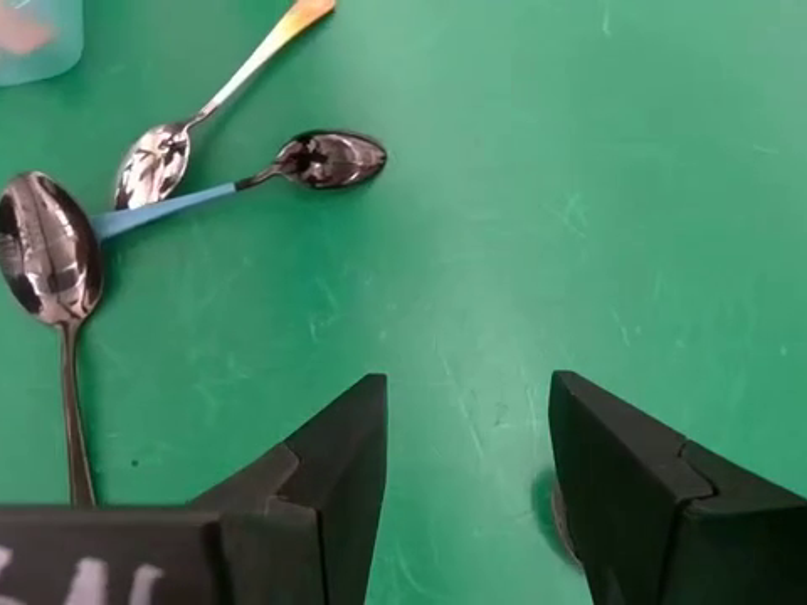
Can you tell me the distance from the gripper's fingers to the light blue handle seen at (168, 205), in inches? about 8.2 inches
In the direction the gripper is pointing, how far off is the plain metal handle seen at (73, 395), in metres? about 0.109 metres
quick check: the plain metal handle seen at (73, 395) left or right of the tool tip left
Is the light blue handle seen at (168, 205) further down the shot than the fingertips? no
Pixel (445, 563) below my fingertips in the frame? yes
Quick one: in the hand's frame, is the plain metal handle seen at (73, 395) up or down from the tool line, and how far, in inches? 2.5 inches down
